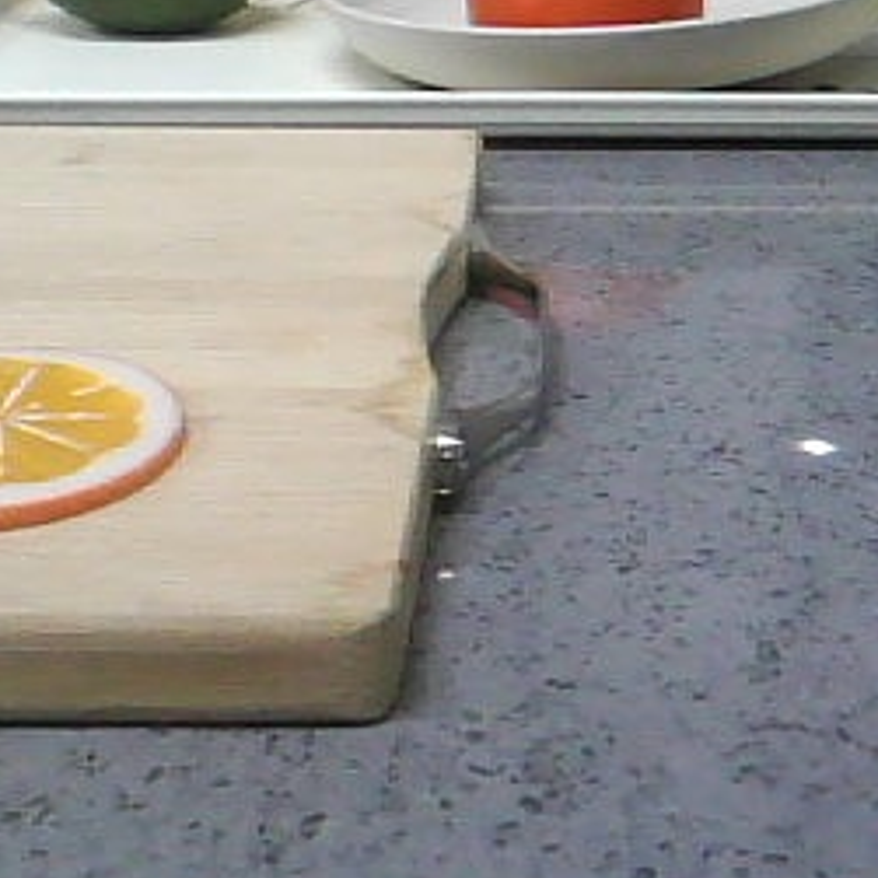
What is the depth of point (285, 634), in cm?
22.7
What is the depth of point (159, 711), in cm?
23.0
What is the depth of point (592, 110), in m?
0.481
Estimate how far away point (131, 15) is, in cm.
58.3
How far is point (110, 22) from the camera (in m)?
0.586
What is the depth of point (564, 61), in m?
0.478
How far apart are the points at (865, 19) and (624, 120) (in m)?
0.080
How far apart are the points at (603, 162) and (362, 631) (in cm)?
28.1
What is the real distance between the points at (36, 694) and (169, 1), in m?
0.399
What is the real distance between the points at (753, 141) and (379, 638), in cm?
28.7
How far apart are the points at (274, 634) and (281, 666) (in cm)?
0.4
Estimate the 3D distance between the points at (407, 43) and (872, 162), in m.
0.138
